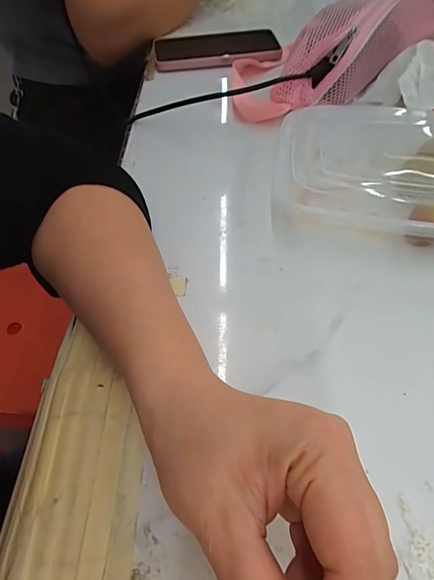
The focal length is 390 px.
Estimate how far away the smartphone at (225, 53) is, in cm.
50.2
